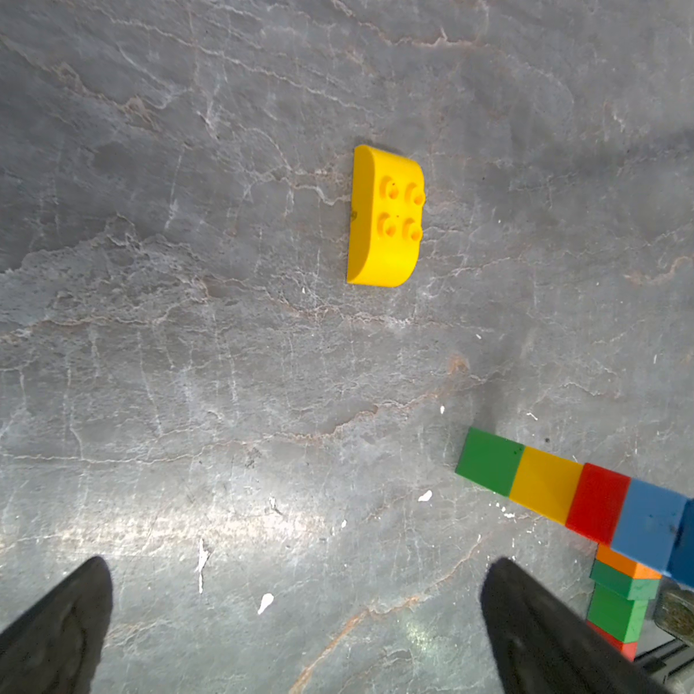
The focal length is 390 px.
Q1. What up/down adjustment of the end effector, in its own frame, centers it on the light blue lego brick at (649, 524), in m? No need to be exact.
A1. down 0.05

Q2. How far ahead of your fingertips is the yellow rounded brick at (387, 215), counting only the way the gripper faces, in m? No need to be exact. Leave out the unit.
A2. 0.13

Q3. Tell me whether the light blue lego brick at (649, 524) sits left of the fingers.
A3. no

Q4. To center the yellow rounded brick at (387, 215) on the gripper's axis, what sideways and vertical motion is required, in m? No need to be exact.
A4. right 0.04, then up 0.06

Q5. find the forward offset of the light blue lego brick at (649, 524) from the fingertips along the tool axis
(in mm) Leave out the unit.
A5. 56

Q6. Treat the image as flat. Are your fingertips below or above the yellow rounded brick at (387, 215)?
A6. below

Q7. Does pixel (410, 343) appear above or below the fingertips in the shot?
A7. above

